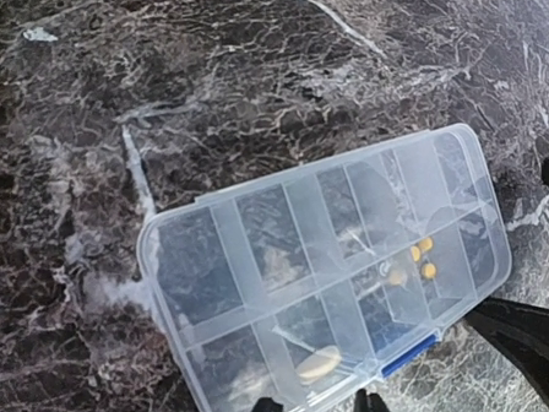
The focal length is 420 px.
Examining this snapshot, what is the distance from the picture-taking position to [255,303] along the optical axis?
0.405 ft

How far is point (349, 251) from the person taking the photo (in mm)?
137

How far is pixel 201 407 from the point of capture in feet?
0.368

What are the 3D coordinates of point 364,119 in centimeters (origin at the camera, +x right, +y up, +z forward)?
(3.3, 3.2, 15.1)

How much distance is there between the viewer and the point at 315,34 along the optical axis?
0.147m

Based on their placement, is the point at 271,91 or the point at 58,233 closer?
the point at 58,233

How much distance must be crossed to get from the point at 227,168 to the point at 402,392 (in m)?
0.103

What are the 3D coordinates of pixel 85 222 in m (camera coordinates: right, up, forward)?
(-0.051, -0.005, 0.106)

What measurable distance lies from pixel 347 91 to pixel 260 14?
4.3cm

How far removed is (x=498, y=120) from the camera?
190 mm

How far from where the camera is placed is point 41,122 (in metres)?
0.104

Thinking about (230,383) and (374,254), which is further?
(374,254)

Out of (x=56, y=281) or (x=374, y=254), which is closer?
(x=56, y=281)

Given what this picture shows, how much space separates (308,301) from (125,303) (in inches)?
2.19

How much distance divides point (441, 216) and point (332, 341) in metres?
0.061

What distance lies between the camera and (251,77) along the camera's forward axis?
0.133m

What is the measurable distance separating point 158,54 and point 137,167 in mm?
36

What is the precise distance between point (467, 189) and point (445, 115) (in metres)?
0.041

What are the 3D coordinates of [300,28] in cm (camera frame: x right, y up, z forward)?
(0.9, 6.5, 14.5)

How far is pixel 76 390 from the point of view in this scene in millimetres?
98

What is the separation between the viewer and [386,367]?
0.382 feet
